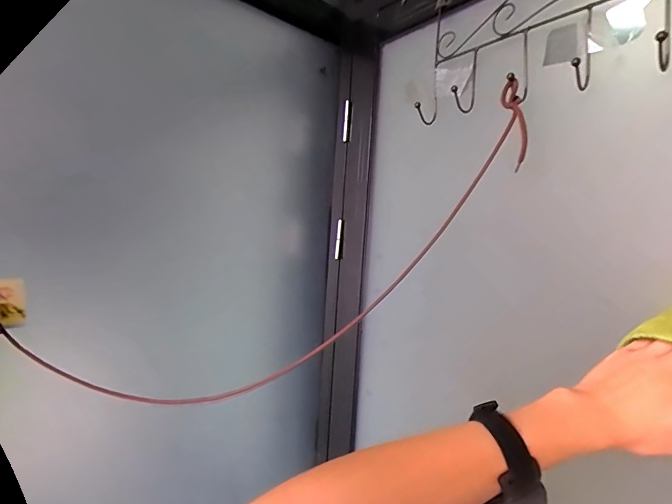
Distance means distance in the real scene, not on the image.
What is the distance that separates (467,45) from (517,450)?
50.0cm

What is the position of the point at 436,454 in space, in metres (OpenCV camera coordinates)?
(0.079, 0.160, 0.316)

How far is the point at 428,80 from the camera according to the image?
612 mm

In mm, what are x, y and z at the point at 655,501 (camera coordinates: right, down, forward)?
(472, 368, 590)

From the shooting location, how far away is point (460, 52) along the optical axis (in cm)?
56.3

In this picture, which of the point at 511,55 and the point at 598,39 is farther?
the point at 511,55

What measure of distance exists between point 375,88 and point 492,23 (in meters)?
0.235

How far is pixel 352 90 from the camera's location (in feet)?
2.503

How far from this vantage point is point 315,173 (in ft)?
2.571

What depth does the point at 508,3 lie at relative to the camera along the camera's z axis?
0.505m

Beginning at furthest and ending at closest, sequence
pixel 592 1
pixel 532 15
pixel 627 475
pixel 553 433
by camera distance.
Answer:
pixel 627 475 → pixel 532 15 → pixel 592 1 → pixel 553 433

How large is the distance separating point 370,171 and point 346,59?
8.80 inches

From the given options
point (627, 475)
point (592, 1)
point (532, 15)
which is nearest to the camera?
point (592, 1)

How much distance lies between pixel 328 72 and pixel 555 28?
44.4 centimetres

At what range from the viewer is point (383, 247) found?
0.681 m

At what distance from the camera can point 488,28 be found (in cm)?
52.9

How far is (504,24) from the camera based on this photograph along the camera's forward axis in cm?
51.2

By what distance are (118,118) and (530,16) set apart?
56.0 cm

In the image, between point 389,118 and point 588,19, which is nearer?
point 588,19

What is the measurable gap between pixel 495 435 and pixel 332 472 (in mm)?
138

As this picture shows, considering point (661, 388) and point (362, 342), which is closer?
point (661, 388)

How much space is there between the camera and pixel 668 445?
0.323 m

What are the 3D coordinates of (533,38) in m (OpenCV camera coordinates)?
(0.241, -0.260, 0.492)
